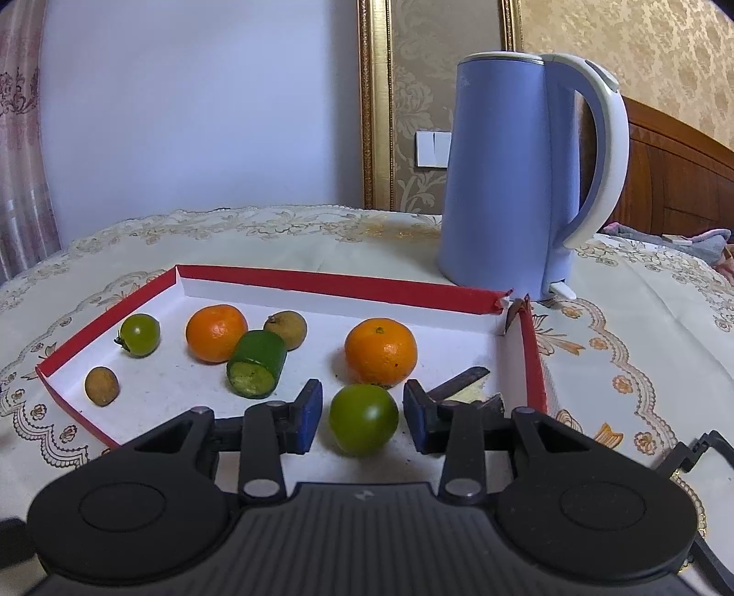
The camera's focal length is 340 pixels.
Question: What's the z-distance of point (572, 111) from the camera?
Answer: 22.1cm

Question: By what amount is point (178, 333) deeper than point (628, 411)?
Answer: 9.7cm

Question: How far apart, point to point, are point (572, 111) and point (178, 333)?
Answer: 39.4cm

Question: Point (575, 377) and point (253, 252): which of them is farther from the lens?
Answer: Point (253, 252)

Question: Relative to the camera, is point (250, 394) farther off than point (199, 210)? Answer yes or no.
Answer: No

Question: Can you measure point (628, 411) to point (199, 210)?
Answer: 109.0cm

